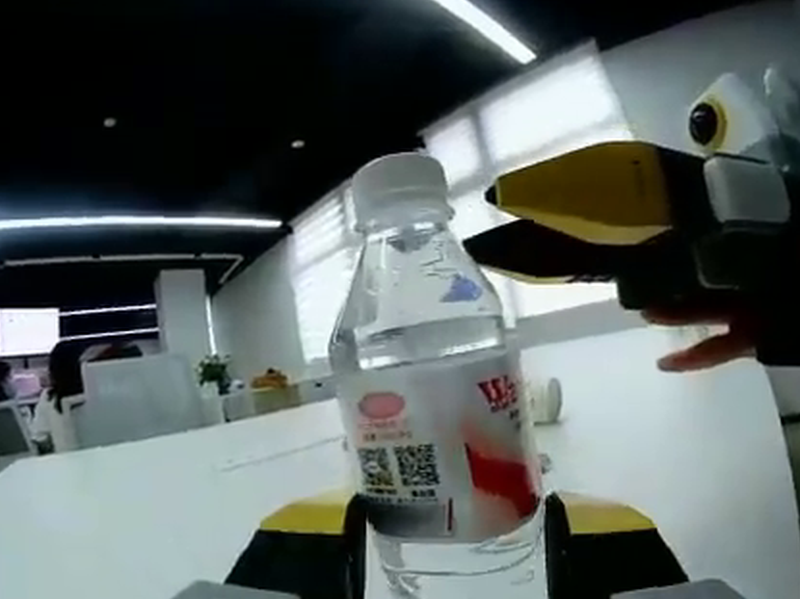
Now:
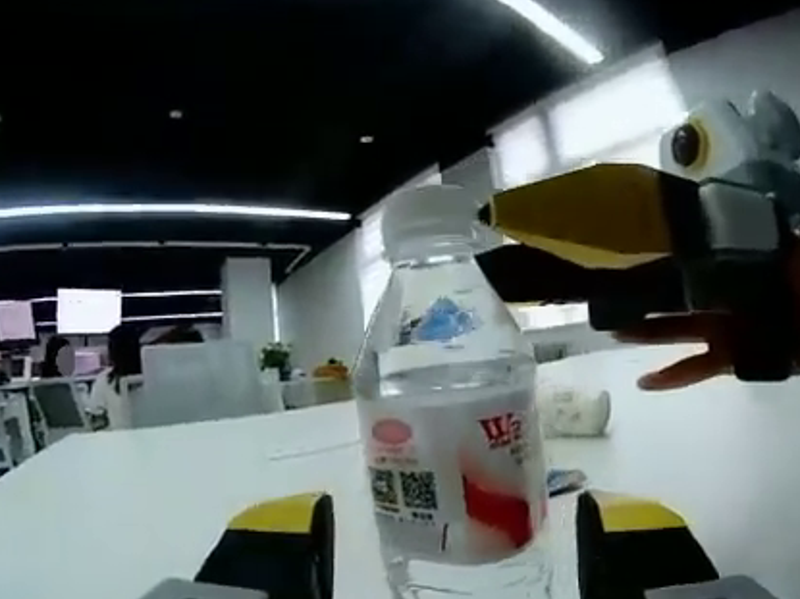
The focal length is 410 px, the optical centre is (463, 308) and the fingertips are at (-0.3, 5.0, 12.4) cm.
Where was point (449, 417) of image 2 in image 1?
[445, 382]
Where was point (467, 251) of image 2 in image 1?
[445, 219]
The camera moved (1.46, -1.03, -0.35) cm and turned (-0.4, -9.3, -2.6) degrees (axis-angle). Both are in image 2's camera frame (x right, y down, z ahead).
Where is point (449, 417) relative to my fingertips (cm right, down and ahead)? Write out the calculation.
Same point in image 1: (445, 382)
Lens distortion: small
Without the rotation = (445, 382) rotated by (0.4, 9.3, 2.6) degrees = (508, 380)
Parallax in x = 508 - 449 = 59 px
Pixels from centre = 508 - 463 = 45 px
Depth = (focal length * move right - pixels from centre * move ahead) / parallax = (410 * 1.46 - 45 * (-0.35)) / 59 = (598.6 - (-15.75)) / 59 = 614.35 / 59 = 10.4 cm
Right of the camera = (x - centre x) * depth / focal length = (449 - 463) * 10.4 / 410 = -0.4 cm
Down from the camera = (y - centre y) * depth / focal length = (417 - 308) * 10.4 / 410 = 2.8 cm
Offset = (right, down, depth) - fingertips = (-0.4, 2.8, 10.4) - (-0.3, 5.0, 12.4) = (-0.1, -2.2, -2.0) cm
Between the fingers? no
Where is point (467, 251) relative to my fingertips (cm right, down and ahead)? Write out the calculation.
Same point in image 1: (445, 219)
Lens distortion: small
Without the rotation = (445, 219) rotated by (0.4, 9.3, 2.6) degrees = (516, 216)
Parallax in x = 516 - 467 = 49 px
Pixels from centre = 516 - 463 = 53 px
Depth = (focal length * move right - pixels from centre * move ahead) / parallax = (410 * 1.46 - 53 * (-0.35)) / 49 = (598.6 - (-18.55)) / 49 = 617.15 / 49 = 12.6 cm
Right of the camera = (x - centre x) * depth / focal length = (467 - 463) * 12.6 / 410 = 0.1 cm
Down from the camera = (y - centre y) * depth / focal length = (251 - 308) * 12.6 / 410 = -1.8 cm
Offset = (right, down, depth) - fingertips = (0.1, -1.8, 12.6) - (-0.3, 5.0, 12.4) = (0.4, -6.8, 0.2) cm
Between the fingers? no
